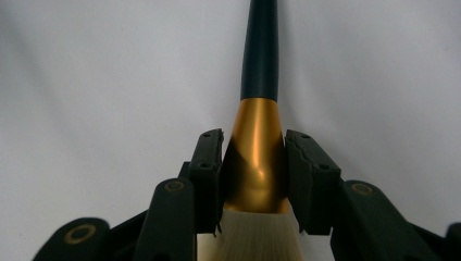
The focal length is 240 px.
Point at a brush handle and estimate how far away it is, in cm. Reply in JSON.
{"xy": [260, 73], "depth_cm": 8.9}
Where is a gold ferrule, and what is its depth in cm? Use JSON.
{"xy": [253, 172], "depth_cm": 8.2}
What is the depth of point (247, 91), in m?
0.091
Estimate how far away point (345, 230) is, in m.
0.064
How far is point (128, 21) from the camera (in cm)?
13.9
